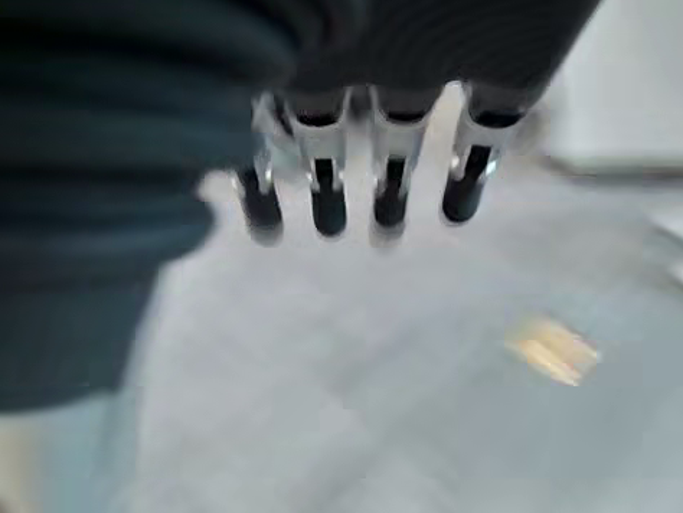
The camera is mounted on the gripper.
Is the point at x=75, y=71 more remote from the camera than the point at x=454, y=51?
no
